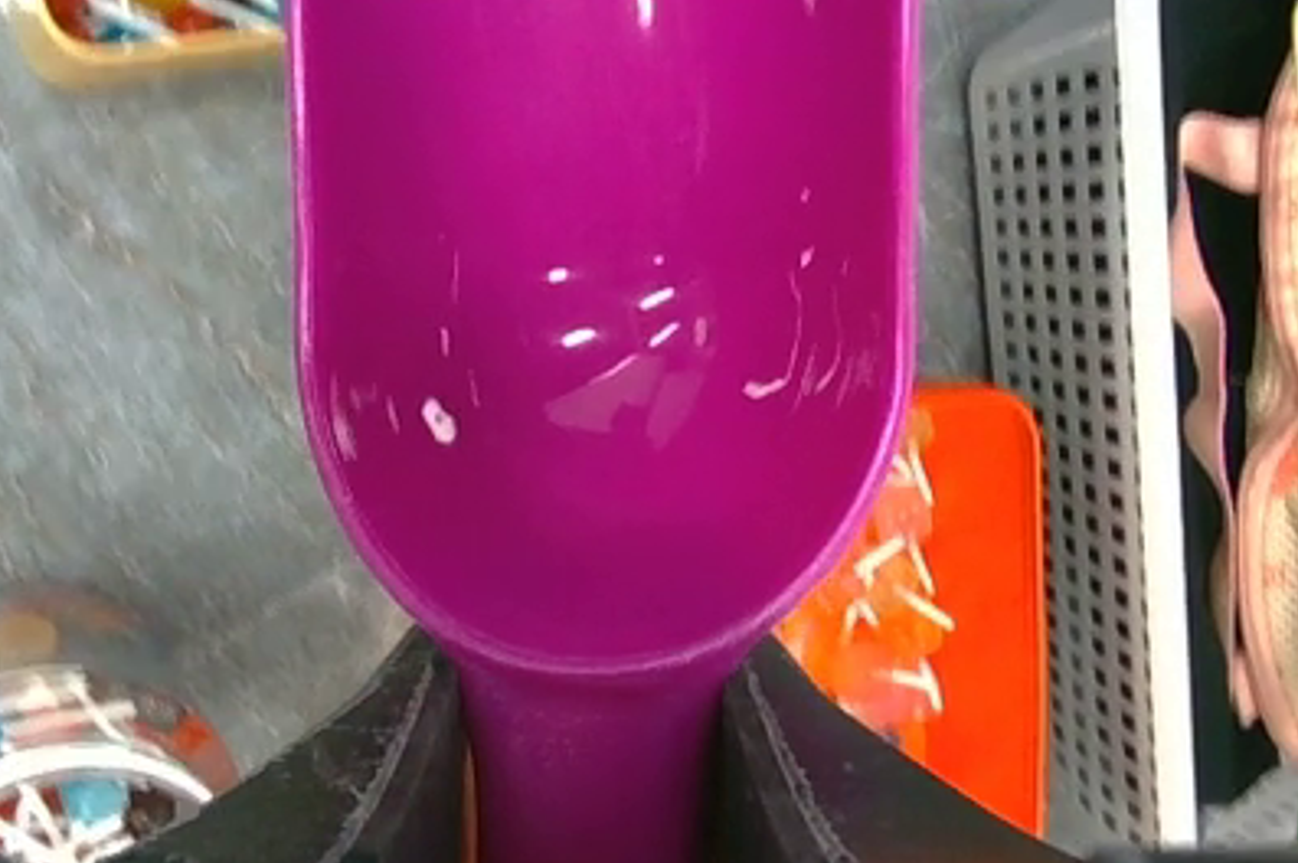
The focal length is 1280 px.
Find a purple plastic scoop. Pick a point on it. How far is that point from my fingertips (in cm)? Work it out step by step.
Where the fingertips would meet: at (596, 629), depth ≈ 14.9 cm
Purple plastic scoop: at (606, 86), depth ≈ 13.2 cm
Ahead = object depth - fingertip depth = 13.2 - 14.9 = -1.7 cm
Right of the fingertips ≈ 0.1 cm
Down from the fingertips ≈ -5.8 cm
Total distance = sqrt(ahead^2 + right^2 + down^2) = sqrt((-1.7)^2 + 0.1^2 + (-5.8)^2) = 6.0 cm
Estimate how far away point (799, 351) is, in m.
0.13
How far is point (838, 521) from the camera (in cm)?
12.1
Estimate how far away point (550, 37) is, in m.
0.13
